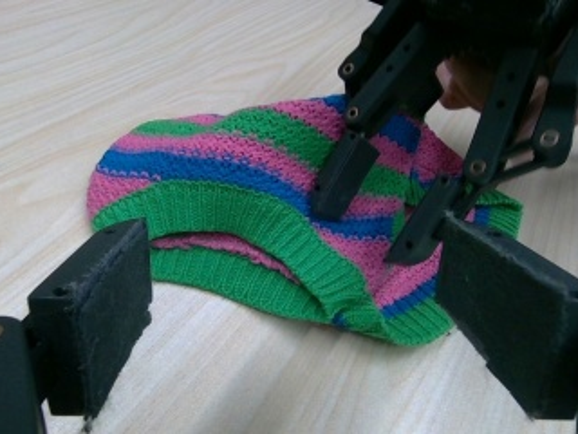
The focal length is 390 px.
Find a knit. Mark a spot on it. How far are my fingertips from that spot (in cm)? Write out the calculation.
Where the fingertips would meet: pixel (293, 243), depth ≈ 11.4 cm
Knit: pixel (210, 174), depth ≈ 17.0 cm
Forward = object depth - fingertip depth = 17.0 - 11.4 = 5.6 cm
Right of the fingertips ≈ -3.1 cm
Down from the fingertips ≈ -2.6 cm
Distance = sqrt(forward^2 + right^2 + down^2) = sqrt(5.6^2 + (-3.1)^2 + (-2.6)^2) = 6.9 cm
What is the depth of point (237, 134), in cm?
17.0
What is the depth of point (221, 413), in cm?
14.0
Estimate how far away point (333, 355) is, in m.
0.160
